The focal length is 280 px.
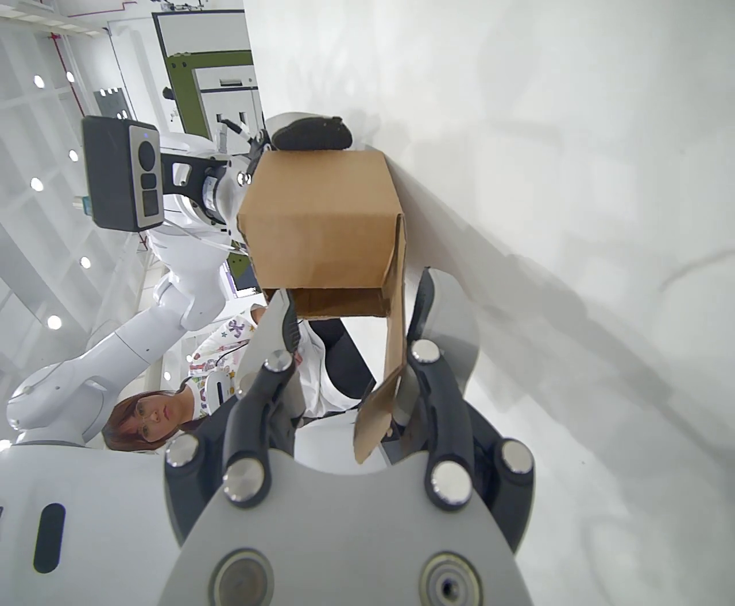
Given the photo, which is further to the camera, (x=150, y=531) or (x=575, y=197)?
(x=150, y=531)

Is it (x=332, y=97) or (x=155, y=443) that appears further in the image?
(x=155, y=443)

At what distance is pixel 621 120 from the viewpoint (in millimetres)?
64

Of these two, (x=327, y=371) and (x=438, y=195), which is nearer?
(x=438, y=195)

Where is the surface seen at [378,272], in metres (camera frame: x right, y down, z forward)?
(0.008, -0.005, 0.137)

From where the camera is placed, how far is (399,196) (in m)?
0.178

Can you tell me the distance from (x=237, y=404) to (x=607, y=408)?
12.1 centimetres

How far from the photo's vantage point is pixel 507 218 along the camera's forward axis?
4.20 inches

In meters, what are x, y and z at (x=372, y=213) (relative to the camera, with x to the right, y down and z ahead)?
(0.004, -0.031, 0.122)

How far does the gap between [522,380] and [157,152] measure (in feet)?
0.829

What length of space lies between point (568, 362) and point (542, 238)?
4.8 cm

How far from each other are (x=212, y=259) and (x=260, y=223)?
1.173ft

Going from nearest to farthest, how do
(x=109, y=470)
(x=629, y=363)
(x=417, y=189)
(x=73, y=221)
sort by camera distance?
1. (x=629, y=363)
2. (x=417, y=189)
3. (x=109, y=470)
4. (x=73, y=221)

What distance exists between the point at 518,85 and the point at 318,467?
488 millimetres

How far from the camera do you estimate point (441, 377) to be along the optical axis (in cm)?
7.6

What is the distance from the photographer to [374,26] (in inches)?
5.82

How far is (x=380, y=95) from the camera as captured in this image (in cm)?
16.4

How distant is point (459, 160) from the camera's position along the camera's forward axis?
0.398 feet

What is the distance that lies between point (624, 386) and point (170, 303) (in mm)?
599

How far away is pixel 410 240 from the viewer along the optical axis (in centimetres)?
18.0

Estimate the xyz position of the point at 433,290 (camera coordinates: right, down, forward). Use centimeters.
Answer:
(2.5, 0.3, 9.9)

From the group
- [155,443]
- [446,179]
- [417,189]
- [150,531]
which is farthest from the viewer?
[155,443]

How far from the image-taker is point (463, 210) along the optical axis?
0.422ft
